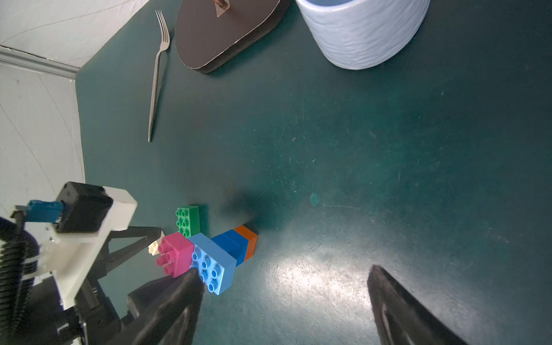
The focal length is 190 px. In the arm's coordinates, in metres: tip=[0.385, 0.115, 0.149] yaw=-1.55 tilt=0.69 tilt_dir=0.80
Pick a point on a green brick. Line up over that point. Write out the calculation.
Green brick: pixel (187, 213)
Spot straight below the gripper: (343, 219)
Offset right in the image ≈ -0.252 m
Offset up in the image ≈ -0.020 m (measured in the arm's xy plane; from this camera angle, the point appears above the landing spot)
Image right, in the arm's axes = (cos(yaw), sin(yaw)) = (cos(-1.55), sin(-1.55)) = (0.021, -1.000)
Image up, in the arm's axes = (-sin(yaw), cos(yaw)) = (1.000, 0.021)
Move = offset right · image right + offset up · image up = -0.252 · (0.021, -1.000) + (-0.020) · (1.000, 0.021) = (-0.025, 0.252) m
Target = tip + move = (0.385, 0.115) + (-0.025, 0.252) = (0.360, 0.367) m
Length of the move = √((-0.025)² + 0.252²) = 0.253 m
Lined up already (within 0.02 m)? 0.253 ≥ 0.02, so no
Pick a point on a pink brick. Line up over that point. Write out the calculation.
Pink brick: pixel (175, 248)
Spot straight below the gripper: (343, 219)
Offset right in the image ≈ -0.158 m
Offset up in the image ≈ -0.031 m
Image right, in the arm's axes = (cos(yaw), sin(yaw)) = (cos(-1.55), sin(-1.55)) = (0.021, -1.000)
Image up, in the arm's axes = (-sin(yaw), cos(yaw)) = (1.000, 0.021)
Move = offset right · image right + offset up · image up = -0.158 · (0.021, -1.000) + (-0.031) · (1.000, 0.021) = (-0.034, 0.157) m
Target = tip + move = (0.385, 0.115) + (-0.034, 0.157) = (0.351, 0.272) m
Length of the move = √((-0.034)² + 0.157²) = 0.161 m
Lined up already (within 0.02 m)? 0.161 ≥ 0.02, so no
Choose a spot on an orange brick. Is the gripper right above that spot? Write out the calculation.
Orange brick: pixel (242, 230)
Spot straight below the gripper: (343, 219)
Offset right in the image ≈ -0.135 m
Offset up in the image ≈ -0.029 m
Image right, in the arm's axes = (cos(yaw), sin(yaw)) = (cos(-1.55), sin(-1.55)) = (0.021, -1.000)
Image up, in the arm's axes = (-sin(yaw), cos(yaw)) = (1.000, 0.021)
Move = offset right · image right + offset up · image up = -0.135 · (0.021, -1.000) + (-0.029) · (1.000, 0.021) = (-0.032, 0.134) m
Target = tip + move = (0.385, 0.115) + (-0.032, 0.134) = (0.353, 0.249) m
Length of the move = √((-0.032)² + 0.134²) = 0.138 m
Lined up (within 0.02 m)? 0.138 ≥ 0.02, so no
